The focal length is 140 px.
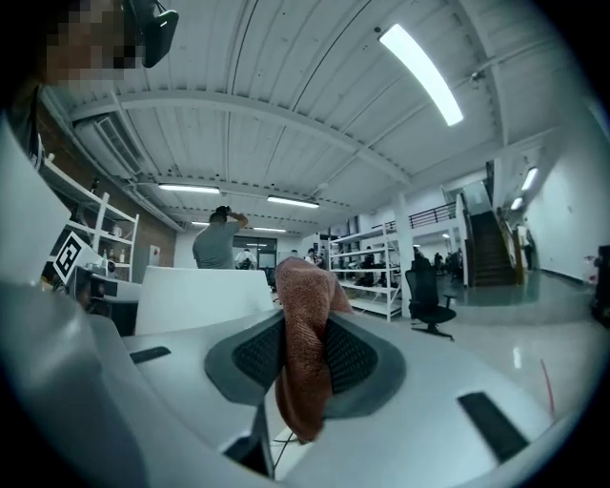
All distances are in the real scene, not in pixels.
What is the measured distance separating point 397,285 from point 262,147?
144.69 inches

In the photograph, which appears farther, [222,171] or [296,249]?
[296,249]

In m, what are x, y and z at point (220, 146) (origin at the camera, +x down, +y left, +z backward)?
(-1.511, 1.369, -1.853)

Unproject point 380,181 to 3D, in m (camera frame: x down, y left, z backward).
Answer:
(-1.331, -1.661, -2.884)

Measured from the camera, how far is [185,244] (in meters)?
4.42

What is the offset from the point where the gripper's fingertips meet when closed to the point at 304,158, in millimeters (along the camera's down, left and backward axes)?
(-1490, 28, -2207)

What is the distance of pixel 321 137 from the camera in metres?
1.63

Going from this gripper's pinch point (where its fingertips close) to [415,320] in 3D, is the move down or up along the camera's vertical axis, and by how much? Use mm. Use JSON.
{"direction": "down", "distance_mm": 1036}

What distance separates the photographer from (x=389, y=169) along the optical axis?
2179 millimetres

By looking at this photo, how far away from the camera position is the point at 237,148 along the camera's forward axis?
1.95 m

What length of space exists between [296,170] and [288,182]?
0.47 meters

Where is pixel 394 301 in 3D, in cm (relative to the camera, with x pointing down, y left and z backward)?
(140.6, -202.5, -289.0)

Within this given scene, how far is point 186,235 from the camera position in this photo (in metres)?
4.46

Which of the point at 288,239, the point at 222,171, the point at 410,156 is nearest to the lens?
the point at 410,156

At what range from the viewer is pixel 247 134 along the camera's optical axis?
5.655ft

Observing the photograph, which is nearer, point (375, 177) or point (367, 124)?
point (367, 124)

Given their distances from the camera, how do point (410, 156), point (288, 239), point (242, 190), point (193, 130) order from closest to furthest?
point (193, 130) < point (410, 156) < point (242, 190) < point (288, 239)

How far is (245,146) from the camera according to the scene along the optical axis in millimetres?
1937

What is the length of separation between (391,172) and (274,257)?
4.36m

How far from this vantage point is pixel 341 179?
291.4cm

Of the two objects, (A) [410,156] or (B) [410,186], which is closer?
(A) [410,156]

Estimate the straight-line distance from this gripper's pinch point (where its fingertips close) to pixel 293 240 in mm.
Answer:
5491

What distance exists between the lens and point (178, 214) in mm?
3830

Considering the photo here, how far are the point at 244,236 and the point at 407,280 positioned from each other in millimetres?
4842

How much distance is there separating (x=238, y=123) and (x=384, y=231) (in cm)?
302.3

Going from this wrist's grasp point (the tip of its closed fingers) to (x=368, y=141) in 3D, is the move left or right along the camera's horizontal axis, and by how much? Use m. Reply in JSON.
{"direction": "right", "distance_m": 0.948}

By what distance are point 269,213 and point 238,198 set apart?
1.31 m
